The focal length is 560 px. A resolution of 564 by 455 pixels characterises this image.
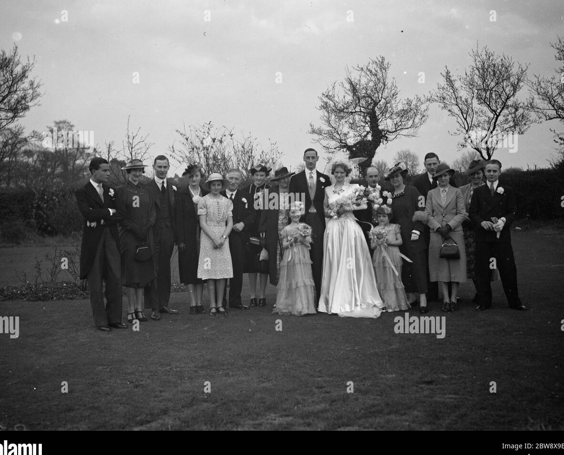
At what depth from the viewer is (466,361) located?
591 cm

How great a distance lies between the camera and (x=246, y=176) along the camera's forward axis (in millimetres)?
18907

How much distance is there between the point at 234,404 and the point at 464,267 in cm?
527

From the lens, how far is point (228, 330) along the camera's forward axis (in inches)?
306

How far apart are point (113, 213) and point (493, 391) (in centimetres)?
538

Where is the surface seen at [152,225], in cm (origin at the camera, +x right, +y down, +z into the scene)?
(-201, -3, 867)

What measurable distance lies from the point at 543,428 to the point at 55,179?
33.9 metres

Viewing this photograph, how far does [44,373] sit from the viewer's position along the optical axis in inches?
232

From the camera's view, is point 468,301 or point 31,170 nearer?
point 468,301

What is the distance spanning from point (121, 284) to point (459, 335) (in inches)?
184

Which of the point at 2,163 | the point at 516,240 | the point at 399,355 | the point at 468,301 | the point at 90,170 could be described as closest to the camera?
the point at 399,355

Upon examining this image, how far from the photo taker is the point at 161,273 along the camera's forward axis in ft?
29.7

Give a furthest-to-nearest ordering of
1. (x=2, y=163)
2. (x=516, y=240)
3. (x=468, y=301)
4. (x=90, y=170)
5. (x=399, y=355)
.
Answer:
(x=2, y=163)
(x=516, y=240)
(x=468, y=301)
(x=90, y=170)
(x=399, y=355)

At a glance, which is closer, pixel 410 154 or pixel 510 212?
pixel 510 212

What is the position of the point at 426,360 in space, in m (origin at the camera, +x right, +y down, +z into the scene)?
(1.55, 1.42, 6.01)

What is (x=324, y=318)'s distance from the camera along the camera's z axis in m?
8.55

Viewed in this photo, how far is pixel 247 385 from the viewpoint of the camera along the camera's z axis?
17.3ft

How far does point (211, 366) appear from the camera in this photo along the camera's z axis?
5.99m

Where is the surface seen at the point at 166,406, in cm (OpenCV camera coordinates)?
(-97, 151, 473)

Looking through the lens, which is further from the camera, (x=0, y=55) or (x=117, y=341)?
(x=0, y=55)

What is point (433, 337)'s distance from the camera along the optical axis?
7135mm

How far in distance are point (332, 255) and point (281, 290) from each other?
100 centimetres
